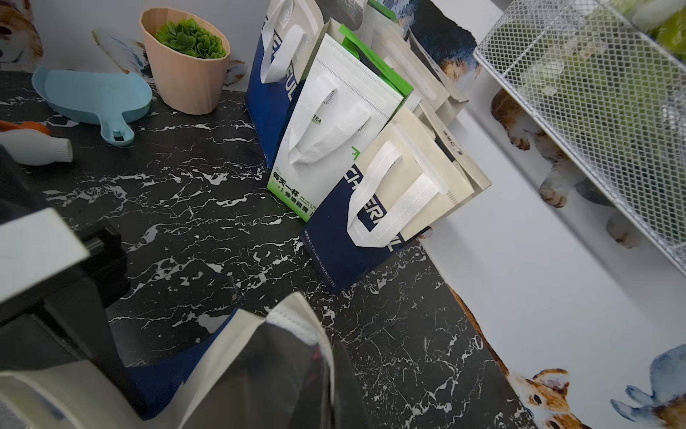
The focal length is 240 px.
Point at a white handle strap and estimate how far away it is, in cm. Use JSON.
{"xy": [358, 115], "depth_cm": 30.9}
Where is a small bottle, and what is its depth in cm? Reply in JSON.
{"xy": [51, 148], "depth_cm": 31.5}
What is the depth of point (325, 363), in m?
0.08
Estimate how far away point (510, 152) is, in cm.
45.7
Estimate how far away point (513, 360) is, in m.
0.52
